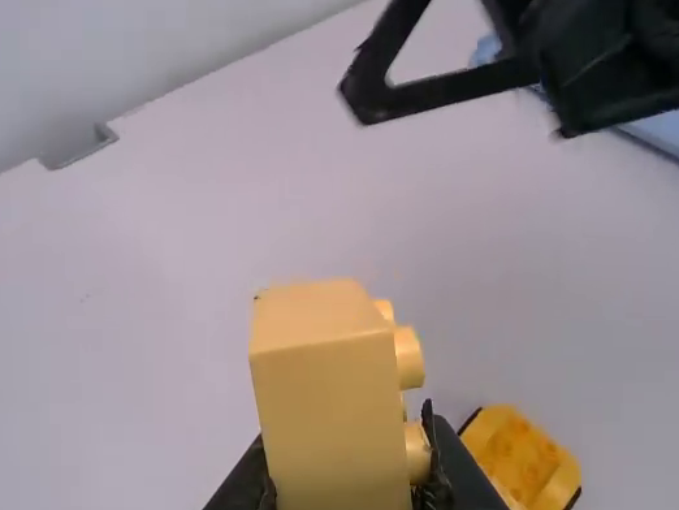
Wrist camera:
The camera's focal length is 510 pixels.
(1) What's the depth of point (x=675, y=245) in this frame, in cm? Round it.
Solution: 38
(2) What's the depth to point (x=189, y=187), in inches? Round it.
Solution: 16
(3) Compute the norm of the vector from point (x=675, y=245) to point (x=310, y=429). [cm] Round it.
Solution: 41
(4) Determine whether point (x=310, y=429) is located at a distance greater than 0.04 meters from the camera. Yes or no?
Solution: Yes
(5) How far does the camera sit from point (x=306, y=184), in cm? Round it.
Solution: 42
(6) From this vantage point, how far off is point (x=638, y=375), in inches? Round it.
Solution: 12
